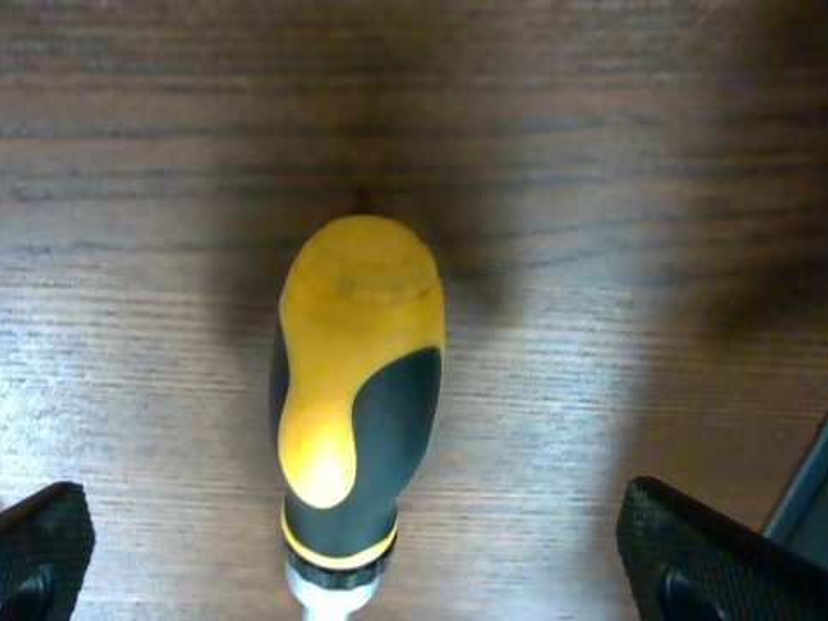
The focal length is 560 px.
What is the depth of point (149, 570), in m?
0.146
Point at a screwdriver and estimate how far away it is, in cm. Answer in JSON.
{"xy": [359, 347], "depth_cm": 8.1}
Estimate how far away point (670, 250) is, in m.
0.107
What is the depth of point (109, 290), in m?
0.110
